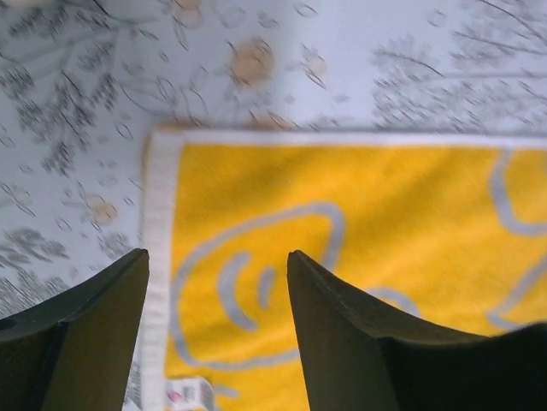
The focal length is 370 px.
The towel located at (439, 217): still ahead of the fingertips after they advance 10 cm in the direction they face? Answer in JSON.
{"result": false}

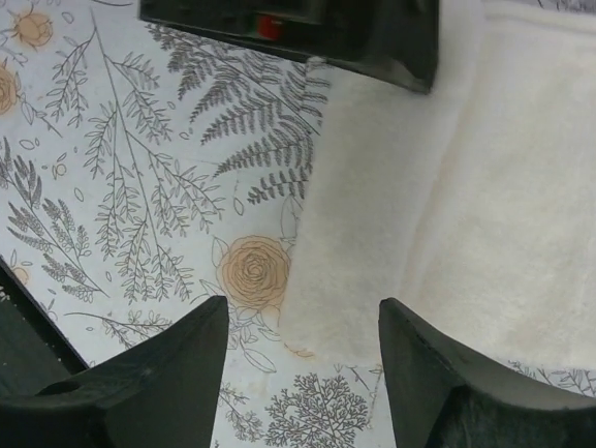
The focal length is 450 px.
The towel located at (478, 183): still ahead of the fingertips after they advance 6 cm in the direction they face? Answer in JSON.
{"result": true}

